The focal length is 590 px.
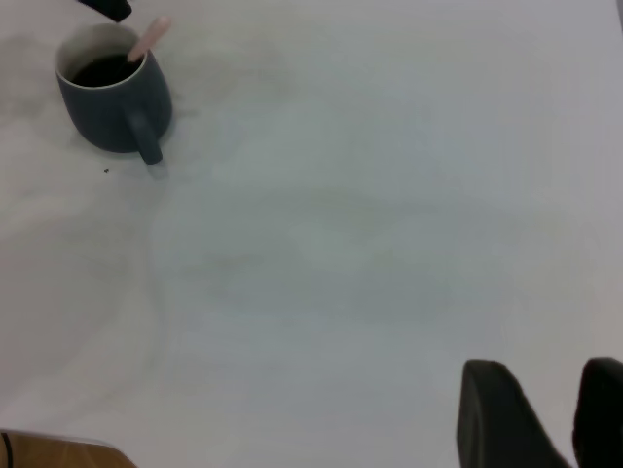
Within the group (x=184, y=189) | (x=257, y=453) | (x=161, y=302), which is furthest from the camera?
(x=184, y=189)

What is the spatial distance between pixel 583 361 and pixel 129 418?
36.5cm

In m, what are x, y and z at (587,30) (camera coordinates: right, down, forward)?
(0.319, -0.236, 0.678)

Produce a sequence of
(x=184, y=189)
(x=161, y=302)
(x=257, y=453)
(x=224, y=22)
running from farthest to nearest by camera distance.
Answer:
(x=224, y=22)
(x=184, y=189)
(x=161, y=302)
(x=257, y=453)

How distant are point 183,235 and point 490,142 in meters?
0.316

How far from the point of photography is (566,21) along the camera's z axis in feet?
2.246

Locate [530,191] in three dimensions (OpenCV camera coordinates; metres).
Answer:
(0.214, -0.045, 0.569)

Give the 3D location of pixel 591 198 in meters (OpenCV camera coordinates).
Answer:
(0.270, -0.038, 0.566)

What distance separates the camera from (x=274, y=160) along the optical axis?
1.914ft

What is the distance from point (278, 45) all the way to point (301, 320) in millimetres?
327

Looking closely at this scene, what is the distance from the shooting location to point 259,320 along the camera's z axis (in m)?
0.501

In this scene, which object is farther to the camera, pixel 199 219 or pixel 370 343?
pixel 199 219

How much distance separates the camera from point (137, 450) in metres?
0.448

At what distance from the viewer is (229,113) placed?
2.006ft

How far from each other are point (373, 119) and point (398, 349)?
246mm

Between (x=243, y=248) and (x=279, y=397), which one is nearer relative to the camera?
(x=279, y=397)

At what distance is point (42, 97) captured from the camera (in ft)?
2.028

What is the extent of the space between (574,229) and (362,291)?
0.208m

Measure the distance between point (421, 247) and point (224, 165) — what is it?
0.672ft

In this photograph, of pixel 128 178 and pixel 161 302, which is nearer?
pixel 161 302

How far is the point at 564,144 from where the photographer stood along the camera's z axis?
597 millimetres

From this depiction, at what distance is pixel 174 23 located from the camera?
2.213ft

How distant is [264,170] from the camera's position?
57.7 centimetres
